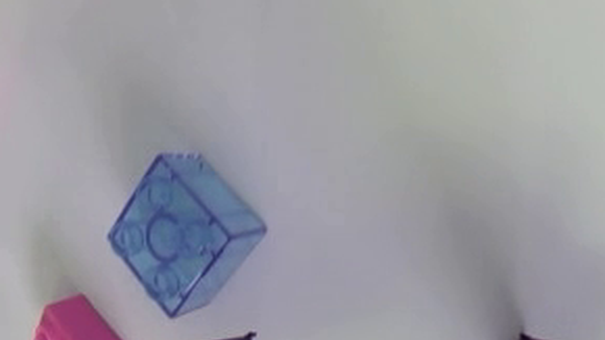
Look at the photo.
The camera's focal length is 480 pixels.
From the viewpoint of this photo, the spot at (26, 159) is 17 centimetres away.
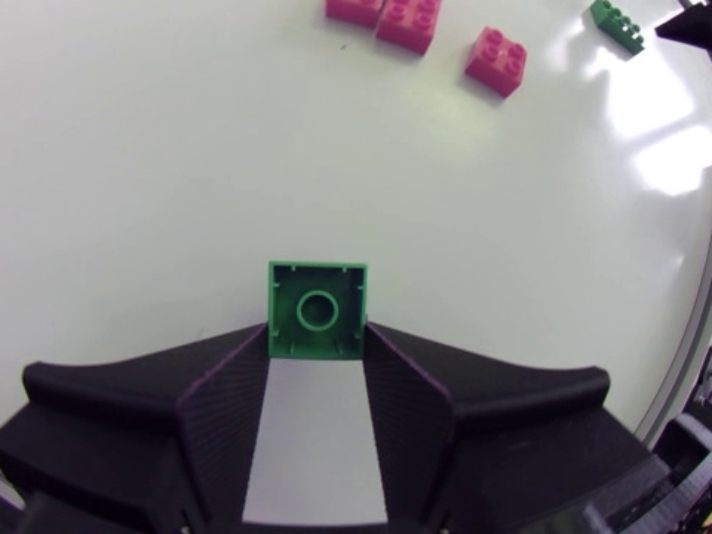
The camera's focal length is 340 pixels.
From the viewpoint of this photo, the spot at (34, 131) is 13 centimetres away.
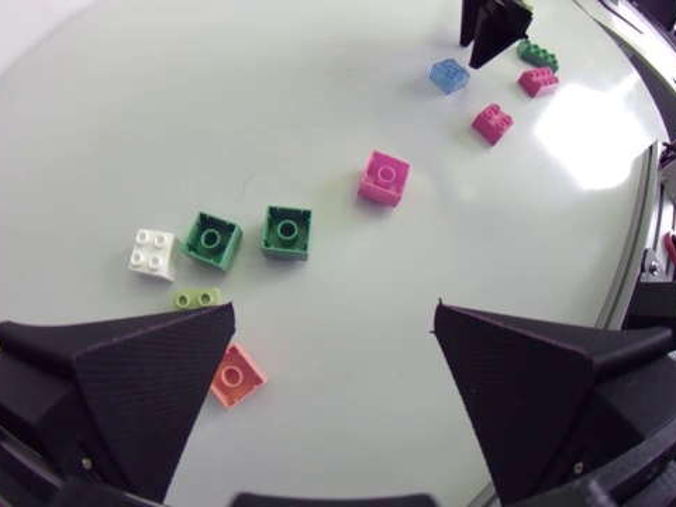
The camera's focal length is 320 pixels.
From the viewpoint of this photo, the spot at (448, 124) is 28 centimetres away.
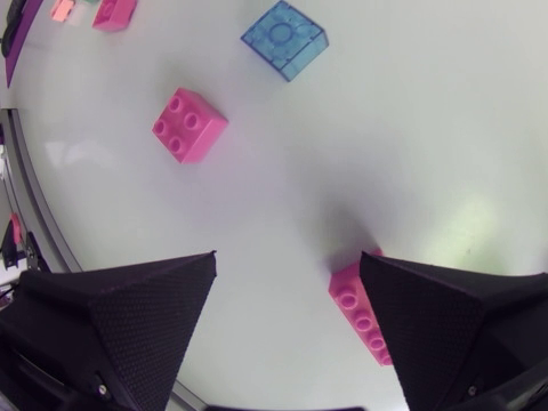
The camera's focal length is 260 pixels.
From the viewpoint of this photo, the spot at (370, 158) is 12 centimetres away.
